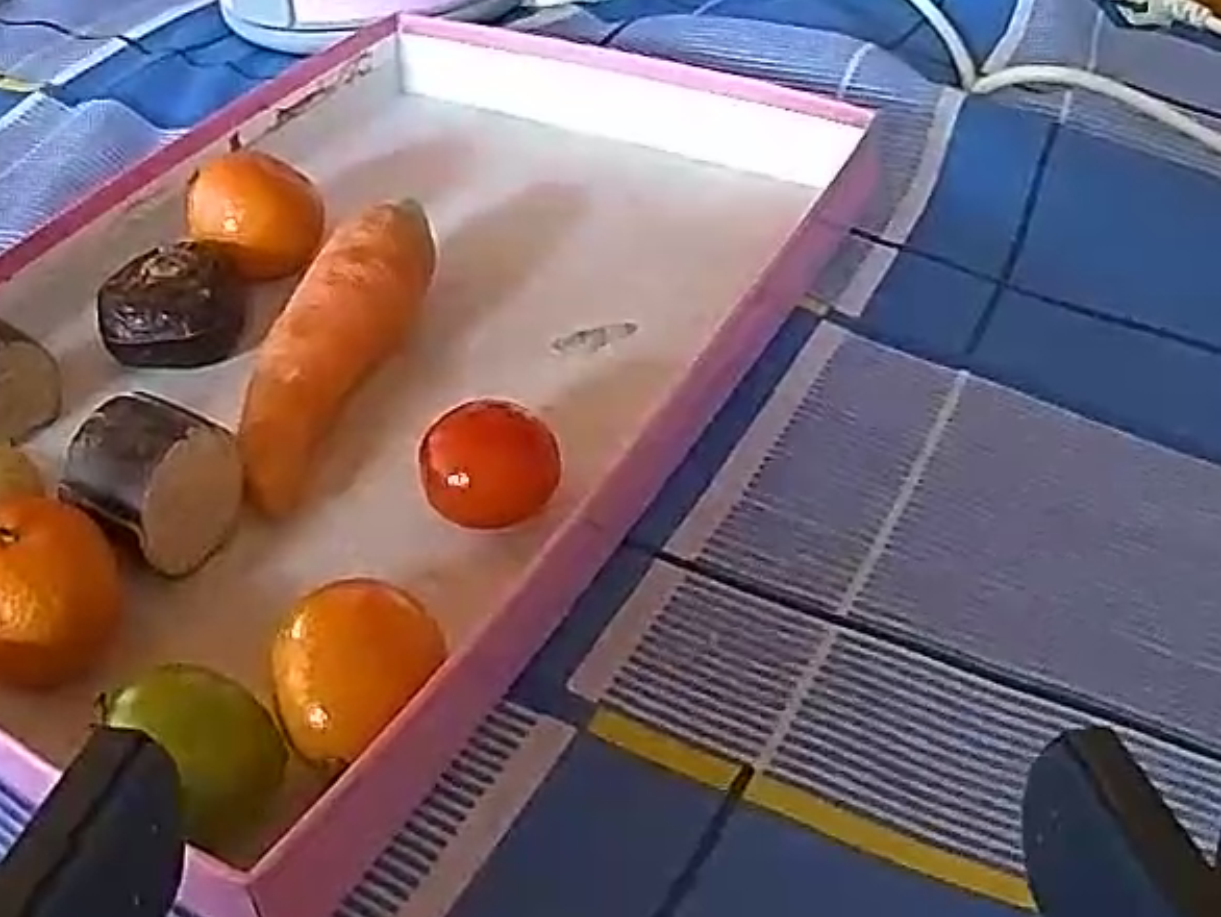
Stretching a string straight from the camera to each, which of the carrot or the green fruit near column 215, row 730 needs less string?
the green fruit
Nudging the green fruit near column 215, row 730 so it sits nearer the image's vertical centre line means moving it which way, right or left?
right
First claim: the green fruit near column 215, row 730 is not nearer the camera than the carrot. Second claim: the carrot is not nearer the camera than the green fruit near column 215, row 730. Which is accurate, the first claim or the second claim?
the second claim
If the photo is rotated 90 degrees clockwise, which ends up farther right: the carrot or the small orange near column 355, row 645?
the carrot
